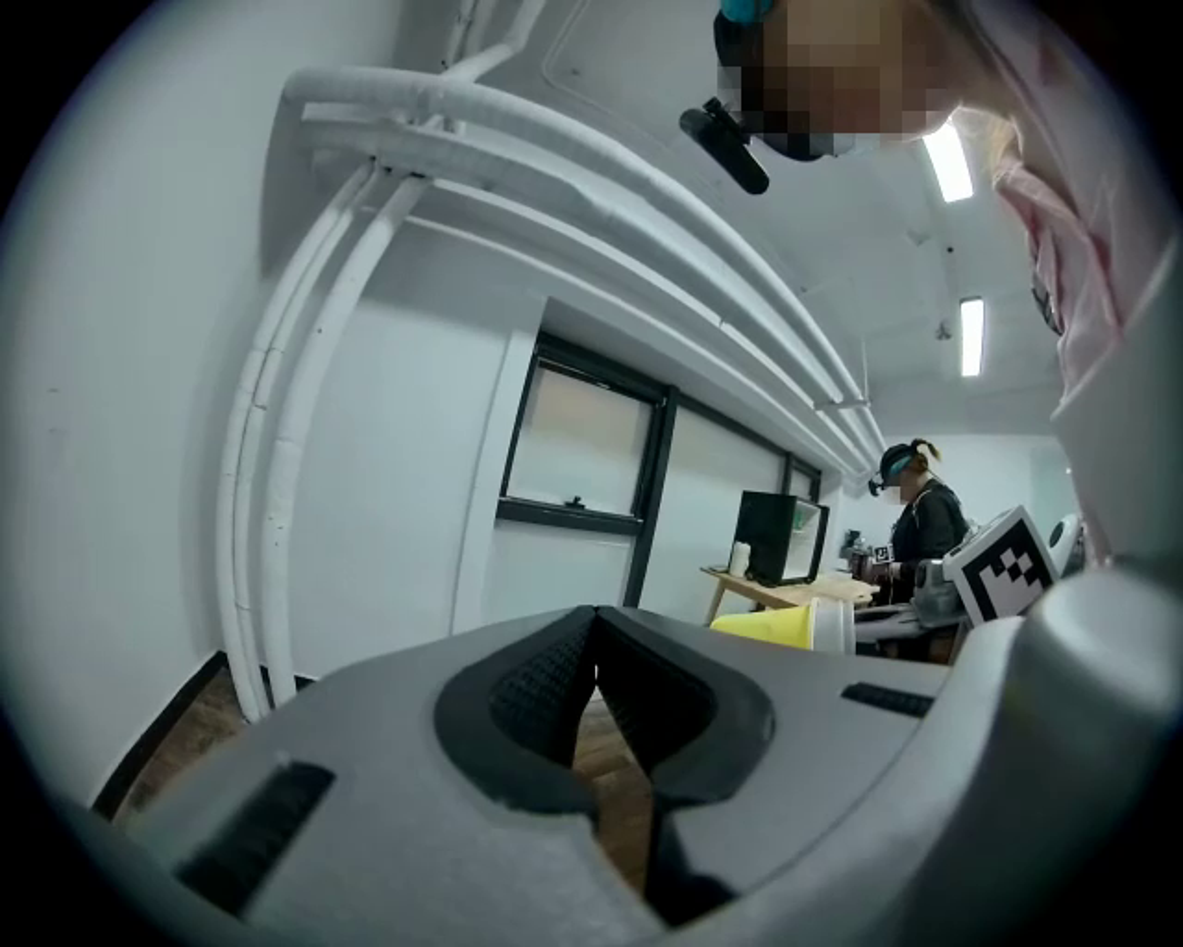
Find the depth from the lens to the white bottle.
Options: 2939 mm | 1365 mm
1365 mm
